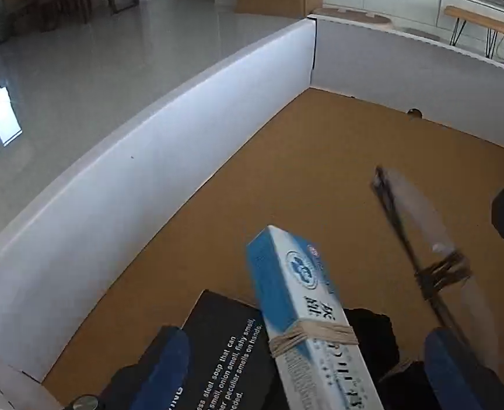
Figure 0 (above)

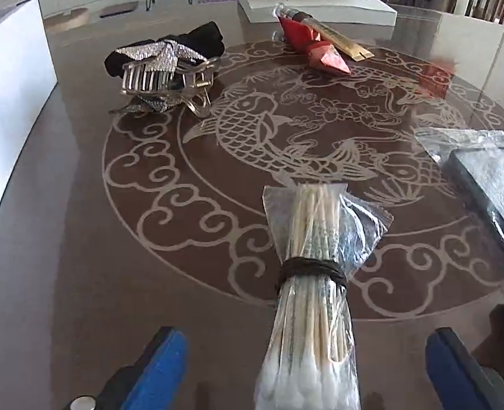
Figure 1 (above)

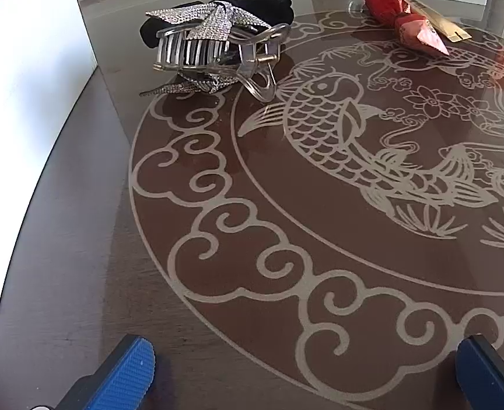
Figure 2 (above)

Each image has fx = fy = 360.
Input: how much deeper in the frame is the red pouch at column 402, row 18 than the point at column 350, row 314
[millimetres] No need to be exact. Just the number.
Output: 114
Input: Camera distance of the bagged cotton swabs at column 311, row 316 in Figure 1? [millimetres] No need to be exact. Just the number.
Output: 114
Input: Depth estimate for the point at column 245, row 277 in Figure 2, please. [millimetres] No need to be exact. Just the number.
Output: 134
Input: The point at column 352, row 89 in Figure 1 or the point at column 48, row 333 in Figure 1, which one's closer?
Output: point at column 48, row 333 in Figure 1
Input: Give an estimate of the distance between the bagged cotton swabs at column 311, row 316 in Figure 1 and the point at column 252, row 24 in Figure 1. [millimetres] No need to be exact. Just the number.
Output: 428
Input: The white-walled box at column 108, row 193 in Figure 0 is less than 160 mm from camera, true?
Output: no
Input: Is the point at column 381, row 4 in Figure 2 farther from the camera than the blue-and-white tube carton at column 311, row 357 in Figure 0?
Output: yes
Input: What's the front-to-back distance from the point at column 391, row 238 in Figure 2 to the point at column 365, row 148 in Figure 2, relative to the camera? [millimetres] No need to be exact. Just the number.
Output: 35
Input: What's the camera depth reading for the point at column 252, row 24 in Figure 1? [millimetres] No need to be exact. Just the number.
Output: 438
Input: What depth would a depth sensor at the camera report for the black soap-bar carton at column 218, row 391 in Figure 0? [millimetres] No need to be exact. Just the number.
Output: 148
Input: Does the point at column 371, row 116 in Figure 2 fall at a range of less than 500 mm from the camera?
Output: yes
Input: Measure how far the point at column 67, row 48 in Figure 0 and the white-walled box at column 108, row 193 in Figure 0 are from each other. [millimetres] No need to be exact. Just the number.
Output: 3297
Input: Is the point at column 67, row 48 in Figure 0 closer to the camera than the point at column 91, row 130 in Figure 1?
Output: no
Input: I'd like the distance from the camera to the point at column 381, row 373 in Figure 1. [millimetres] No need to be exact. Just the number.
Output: 142
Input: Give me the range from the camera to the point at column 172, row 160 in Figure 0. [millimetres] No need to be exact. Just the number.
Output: 269
